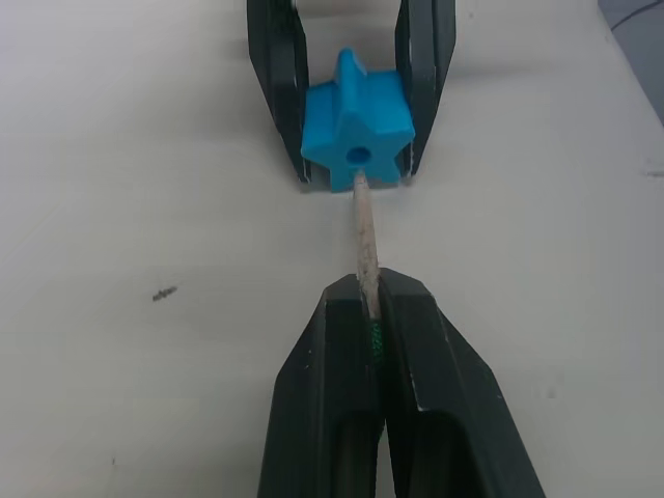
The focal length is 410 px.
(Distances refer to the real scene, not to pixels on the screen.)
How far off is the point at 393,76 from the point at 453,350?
95 millimetres

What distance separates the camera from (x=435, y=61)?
12.3 cm

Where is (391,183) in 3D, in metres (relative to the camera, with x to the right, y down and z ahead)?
(0.021, -0.023, 0.142)

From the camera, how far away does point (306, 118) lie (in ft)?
0.422

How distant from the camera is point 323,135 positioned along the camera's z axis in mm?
122

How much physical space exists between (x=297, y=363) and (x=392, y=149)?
0.077m

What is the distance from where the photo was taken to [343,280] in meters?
0.090

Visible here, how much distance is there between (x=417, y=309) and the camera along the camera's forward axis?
72 millimetres

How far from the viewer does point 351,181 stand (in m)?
0.137

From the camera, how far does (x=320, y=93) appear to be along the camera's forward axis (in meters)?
0.132

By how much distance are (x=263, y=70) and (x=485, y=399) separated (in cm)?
11.2

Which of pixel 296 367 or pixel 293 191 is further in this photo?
pixel 293 191

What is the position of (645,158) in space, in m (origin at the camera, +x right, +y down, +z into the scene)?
(0.108, -0.031, 0.138)

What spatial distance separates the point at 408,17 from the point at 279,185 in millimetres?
67

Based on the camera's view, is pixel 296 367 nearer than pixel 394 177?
Yes

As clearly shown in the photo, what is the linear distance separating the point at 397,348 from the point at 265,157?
105mm

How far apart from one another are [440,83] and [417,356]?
9.3 centimetres

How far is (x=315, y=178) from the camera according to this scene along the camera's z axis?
0.476ft

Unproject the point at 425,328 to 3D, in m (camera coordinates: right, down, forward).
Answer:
(0.016, 0.013, 0.068)

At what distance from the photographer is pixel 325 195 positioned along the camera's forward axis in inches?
5.56
